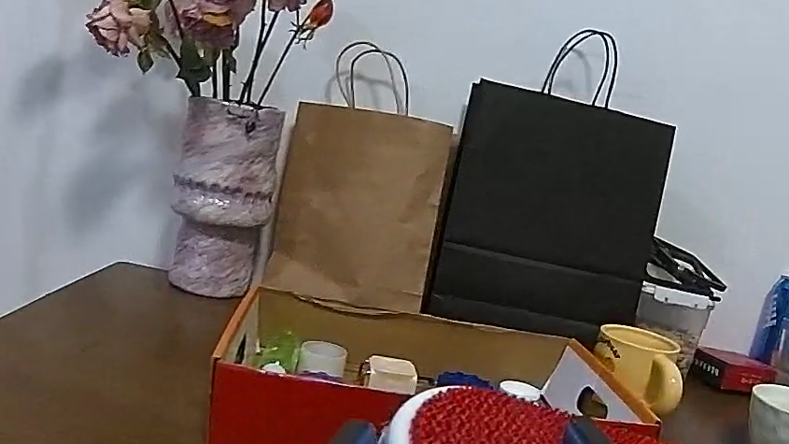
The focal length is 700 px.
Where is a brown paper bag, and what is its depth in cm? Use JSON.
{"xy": [365, 176], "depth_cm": 86.5}
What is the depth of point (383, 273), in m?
0.863
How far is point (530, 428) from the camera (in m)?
0.160
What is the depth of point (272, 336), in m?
0.661
